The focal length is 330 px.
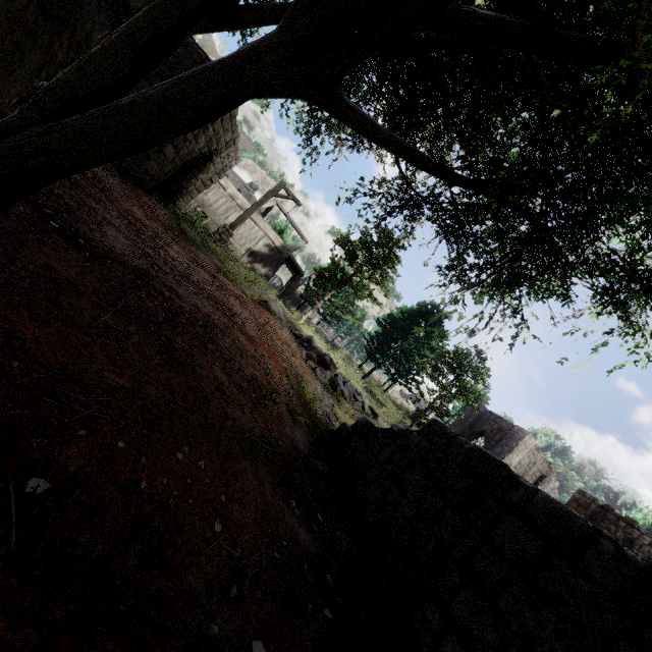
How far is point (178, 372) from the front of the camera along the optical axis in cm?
434

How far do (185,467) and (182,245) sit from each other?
9002 mm

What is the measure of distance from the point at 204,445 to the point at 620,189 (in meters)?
4.26

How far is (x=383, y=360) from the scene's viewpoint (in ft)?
99.8

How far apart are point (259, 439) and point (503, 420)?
96.2 feet

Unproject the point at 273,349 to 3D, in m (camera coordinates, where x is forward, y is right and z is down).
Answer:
(8.90, -1.43, 0.65)

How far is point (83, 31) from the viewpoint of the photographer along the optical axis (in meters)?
5.84

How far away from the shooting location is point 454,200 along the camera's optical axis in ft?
13.6

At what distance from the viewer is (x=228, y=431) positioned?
4.35 metres

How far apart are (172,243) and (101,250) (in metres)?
4.52

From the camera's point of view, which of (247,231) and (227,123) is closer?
(227,123)

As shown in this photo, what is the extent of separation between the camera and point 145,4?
627 cm

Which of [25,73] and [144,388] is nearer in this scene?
[144,388]

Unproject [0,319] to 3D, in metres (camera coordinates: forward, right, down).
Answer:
(2.78, -2.77, -0.06)

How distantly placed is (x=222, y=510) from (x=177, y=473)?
62 centimetres

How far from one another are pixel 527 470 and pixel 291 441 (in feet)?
95.0

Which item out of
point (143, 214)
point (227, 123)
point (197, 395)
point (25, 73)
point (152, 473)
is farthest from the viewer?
point (227, 123)

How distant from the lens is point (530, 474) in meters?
27.2

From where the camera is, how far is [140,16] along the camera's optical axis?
2.86 m

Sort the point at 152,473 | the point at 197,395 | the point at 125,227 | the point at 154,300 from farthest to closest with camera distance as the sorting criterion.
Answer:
the point at 125,227
the point at 154,300
the point at 197,395
the point at 152,473

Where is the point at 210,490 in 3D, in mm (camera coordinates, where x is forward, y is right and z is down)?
(3324, -1179, 1678)

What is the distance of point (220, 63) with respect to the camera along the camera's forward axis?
101 inches

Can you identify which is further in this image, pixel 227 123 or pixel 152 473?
pixel 227 123
